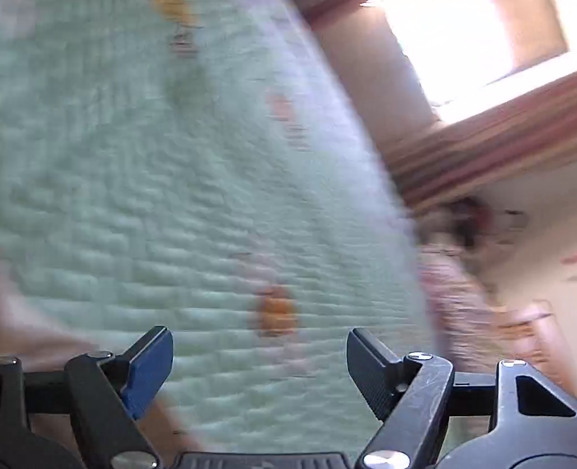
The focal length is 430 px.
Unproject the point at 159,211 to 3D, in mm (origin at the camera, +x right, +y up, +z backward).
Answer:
(-89, 16, -289)

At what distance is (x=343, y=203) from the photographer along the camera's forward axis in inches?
31.13

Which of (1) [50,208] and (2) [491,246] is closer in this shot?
(1) [50,208]

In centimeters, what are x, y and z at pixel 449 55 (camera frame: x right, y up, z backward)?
(101.8, 111.3, -240.4)

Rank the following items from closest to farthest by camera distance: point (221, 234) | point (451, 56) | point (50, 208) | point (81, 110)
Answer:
point (50, 208) → point (81, 110) → point (221, 234) → point (451, 56)

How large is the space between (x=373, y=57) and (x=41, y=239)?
7.805 feet

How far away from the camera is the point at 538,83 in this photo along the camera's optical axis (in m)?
2.187

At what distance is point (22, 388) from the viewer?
0.073 metres

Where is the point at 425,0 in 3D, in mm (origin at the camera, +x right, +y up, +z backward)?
(842, 1395, -2225)

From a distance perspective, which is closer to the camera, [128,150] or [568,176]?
[128,150]

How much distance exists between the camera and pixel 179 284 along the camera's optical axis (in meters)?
0.278

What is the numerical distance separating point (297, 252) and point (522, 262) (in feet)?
8.068

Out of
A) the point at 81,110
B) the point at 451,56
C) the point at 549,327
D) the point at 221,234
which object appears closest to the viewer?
the point at 81,110

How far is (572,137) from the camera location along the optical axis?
2.282m

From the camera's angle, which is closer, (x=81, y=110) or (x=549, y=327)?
(x=81, y=110)

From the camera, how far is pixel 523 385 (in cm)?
7.9

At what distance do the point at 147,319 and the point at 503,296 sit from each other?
250.0cm

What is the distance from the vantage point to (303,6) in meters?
2.057

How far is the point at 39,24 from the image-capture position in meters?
0.230

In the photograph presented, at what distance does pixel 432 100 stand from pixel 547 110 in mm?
759

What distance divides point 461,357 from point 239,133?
4.072 ft

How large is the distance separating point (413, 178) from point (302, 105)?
75.67 inches

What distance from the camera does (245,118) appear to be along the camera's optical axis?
505mm
